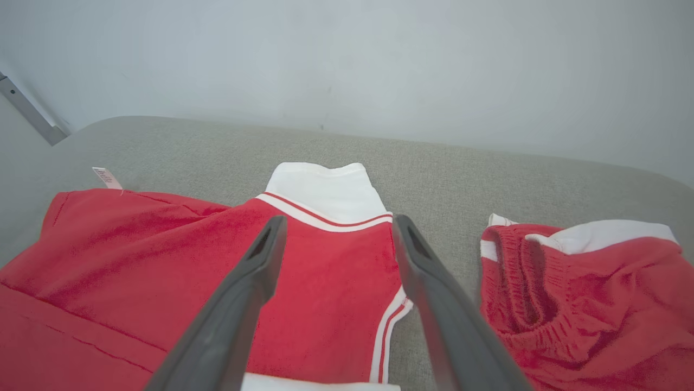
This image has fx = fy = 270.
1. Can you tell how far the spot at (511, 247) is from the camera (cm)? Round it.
Around 21 cm.
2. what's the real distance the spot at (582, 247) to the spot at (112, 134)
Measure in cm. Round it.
I'd say 68 cm.
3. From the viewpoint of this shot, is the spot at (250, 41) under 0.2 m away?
No
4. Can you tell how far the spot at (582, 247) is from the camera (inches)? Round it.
Depth: 8 in.
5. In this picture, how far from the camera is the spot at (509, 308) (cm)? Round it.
Approximately 20 cm.
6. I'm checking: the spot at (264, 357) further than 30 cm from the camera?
No
